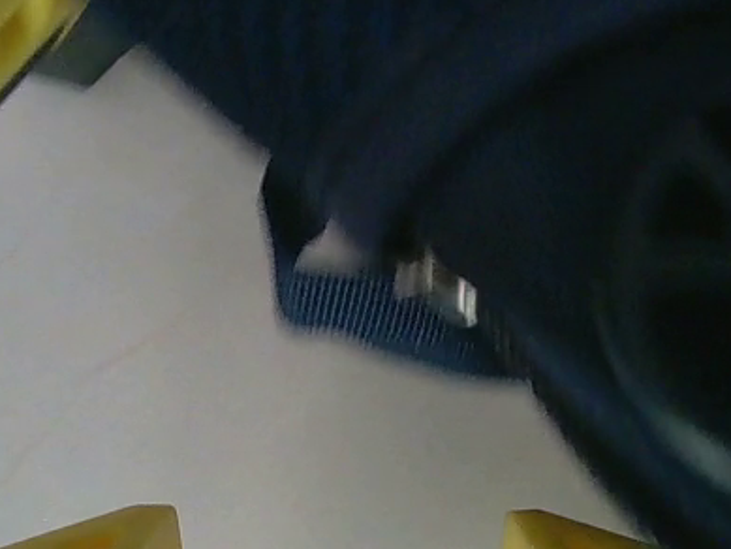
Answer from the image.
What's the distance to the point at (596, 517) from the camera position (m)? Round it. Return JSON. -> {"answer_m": 0.12}
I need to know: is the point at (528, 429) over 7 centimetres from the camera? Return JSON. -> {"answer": true}
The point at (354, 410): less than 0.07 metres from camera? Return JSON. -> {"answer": false}
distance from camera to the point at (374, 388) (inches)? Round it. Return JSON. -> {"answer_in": 6}
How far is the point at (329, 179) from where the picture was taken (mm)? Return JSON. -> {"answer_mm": 63}
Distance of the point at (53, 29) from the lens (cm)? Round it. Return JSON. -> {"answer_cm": 8}
